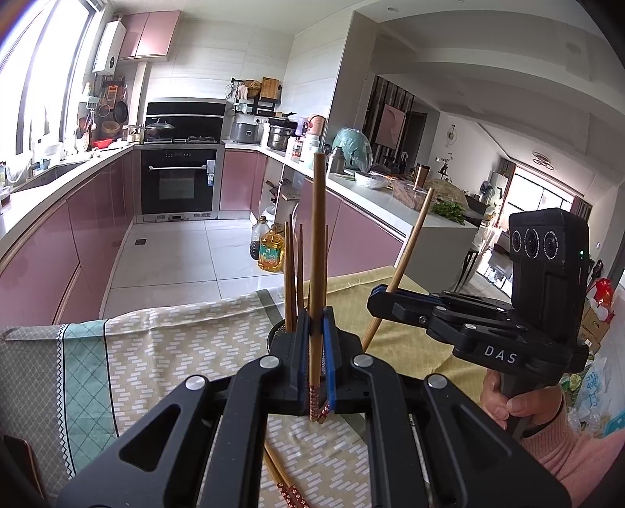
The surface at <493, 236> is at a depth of 433.8 centimetres.
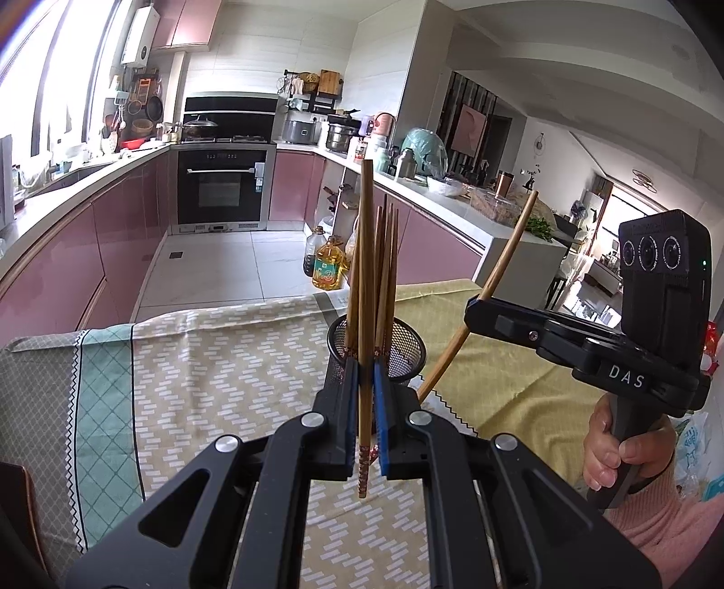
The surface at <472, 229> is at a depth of 78.9 centimetres.
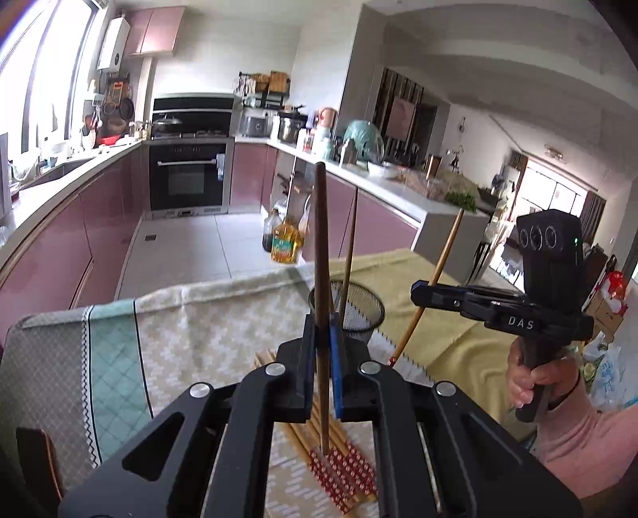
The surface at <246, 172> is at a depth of 222.8 centimetres.
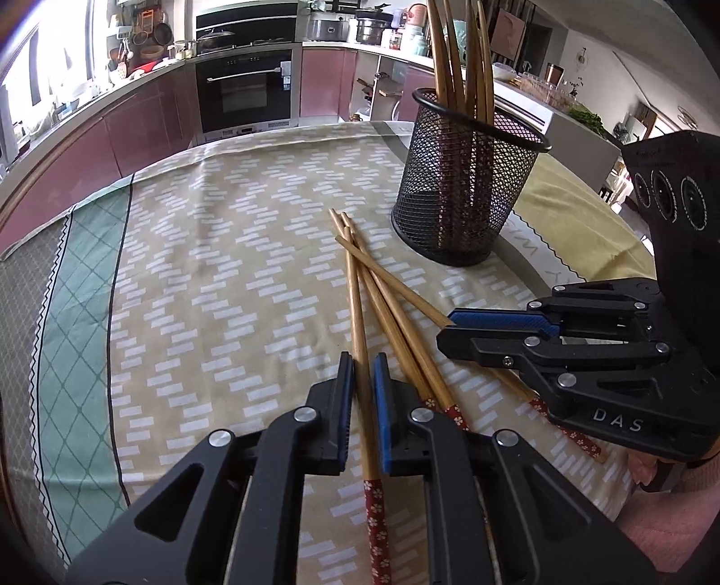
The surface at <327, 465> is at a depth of 6.5 centimetres.
